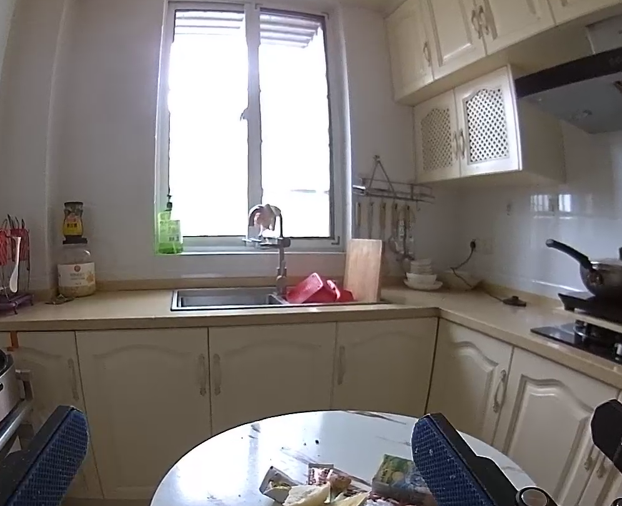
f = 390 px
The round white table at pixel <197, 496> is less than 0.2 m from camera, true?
no
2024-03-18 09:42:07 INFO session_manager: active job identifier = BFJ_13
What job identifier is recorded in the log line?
The recorded job identifier is BFJ_13.
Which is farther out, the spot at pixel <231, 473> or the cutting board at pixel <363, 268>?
the cutting board at pixel <363, 268>
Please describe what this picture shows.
The picture shows a kitchen with pale cupboards, a sink beneath a bright window, a stove to the right, and a round table holding assorted small items in the foreground, with parts of a gripper at the edges.
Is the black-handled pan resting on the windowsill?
No, it is on the stove.
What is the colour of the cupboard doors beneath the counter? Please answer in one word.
Cream
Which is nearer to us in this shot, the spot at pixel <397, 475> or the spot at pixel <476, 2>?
the spot at pixel <397, 475>
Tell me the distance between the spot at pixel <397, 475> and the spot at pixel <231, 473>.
0.23 m
